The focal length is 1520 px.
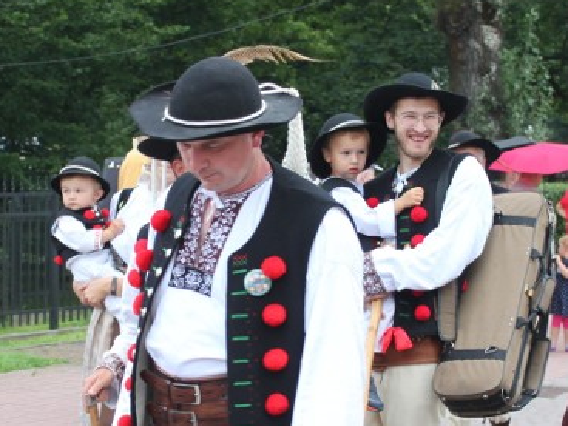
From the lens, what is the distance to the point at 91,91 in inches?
971

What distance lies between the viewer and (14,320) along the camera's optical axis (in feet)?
57.8

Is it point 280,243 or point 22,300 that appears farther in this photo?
point 22,300

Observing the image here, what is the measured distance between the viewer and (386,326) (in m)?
6.18

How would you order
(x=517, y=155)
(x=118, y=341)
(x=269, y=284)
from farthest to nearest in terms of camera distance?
(x=517, y=155) > (x=118, y=341) > (x=269, y=284)

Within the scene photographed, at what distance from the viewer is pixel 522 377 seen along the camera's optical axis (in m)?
6.33

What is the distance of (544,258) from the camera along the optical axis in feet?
21.3

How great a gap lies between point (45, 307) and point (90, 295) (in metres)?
11.2

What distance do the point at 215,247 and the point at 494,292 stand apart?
2.41 meters

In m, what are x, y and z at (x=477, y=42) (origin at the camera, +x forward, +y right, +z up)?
(24.78, 3.13, 2.75)

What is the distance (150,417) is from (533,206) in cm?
279

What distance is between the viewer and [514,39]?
89.6 feet

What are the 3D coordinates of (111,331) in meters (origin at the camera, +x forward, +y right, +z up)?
(6.97, -0.79, -0.54)

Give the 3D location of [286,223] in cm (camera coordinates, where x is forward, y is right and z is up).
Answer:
(403, 1, -3)

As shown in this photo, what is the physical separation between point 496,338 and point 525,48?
70.3ft

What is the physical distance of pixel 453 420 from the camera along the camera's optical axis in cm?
974

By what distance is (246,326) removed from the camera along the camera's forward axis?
395cm

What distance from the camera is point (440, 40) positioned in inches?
1239

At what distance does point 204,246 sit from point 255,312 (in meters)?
0.29

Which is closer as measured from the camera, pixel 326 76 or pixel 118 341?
pixel 118 341

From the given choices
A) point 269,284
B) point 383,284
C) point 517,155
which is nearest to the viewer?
point 269,284

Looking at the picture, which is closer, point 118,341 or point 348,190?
point 118,341

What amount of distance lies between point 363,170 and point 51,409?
640cm
